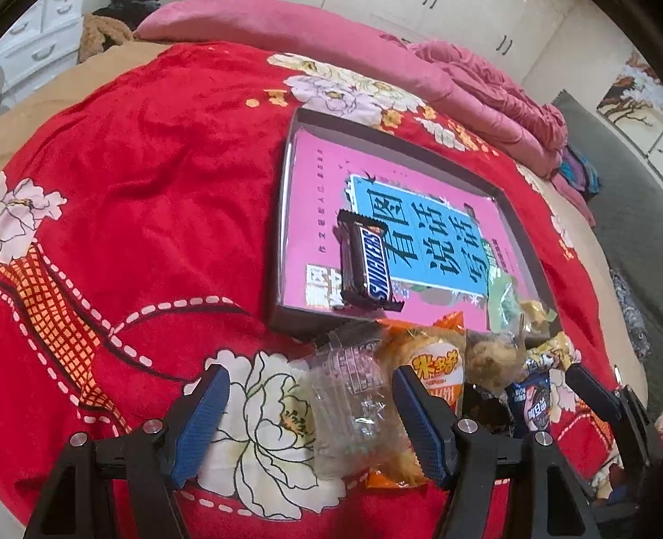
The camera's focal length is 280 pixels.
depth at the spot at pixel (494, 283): 252 millimetres
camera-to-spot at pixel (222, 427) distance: 104 millimetres
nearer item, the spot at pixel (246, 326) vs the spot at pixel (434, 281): the spot at pixel (246, 326)
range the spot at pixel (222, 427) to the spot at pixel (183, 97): 326 millimetres
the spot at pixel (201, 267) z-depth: 152 millimetres
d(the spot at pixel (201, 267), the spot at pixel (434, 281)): 176 millimetres
